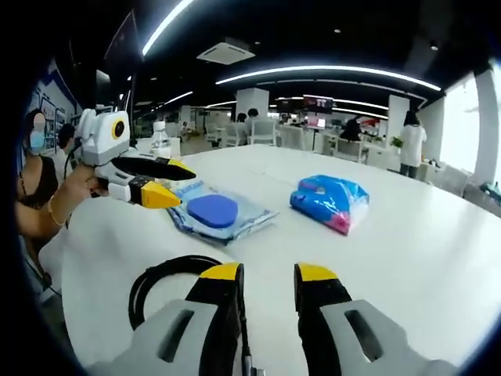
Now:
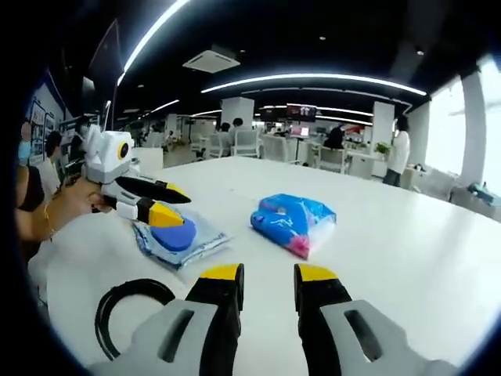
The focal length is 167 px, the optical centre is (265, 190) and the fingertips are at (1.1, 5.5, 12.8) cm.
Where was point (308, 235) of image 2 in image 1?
[348, 212]
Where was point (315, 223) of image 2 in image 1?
[353, 201]
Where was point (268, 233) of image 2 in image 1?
[307, 211]
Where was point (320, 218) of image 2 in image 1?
[357, 197]
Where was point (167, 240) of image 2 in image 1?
[207, 217]
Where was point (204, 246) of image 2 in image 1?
[254, 221]
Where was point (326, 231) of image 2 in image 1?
[361, 210]
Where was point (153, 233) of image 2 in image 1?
[189, 211]
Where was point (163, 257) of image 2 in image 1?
[208, 233]
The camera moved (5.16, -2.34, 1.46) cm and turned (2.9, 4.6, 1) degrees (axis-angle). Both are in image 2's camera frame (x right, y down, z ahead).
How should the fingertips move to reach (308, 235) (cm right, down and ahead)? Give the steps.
Same point in image 1: (348, 212)
Lens distortion: too large to triangulate
Estimated depth ~ 23.9 cm
Right of the camera ~ 6.4 cm
Down from the camera ~ 6.7 cm
Offset = (right, down, depth) - fingertips = (6.4, 6.7, 23.9) - (1.1, 5.5, 12.8) = (5.3, 1.2, 11.1) cm
Is that point where the fingertips would close? no
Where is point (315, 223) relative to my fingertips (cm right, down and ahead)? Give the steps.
Same point in image 1: (353, 201)
Lens distortion: too large to triangulate
Estimated depth ~ 25.2 cm
Right of the camera ~ 7.9 cm
Down from the camera ~ 5.2 cm
Offset = (right, down, depth) - fingertips = (7.9, 5.2, 25.2) - (1.1, 5.5, 12.8) = (6.8, -0.3, 12.4) cm
Is that point where the fingertips would close? no
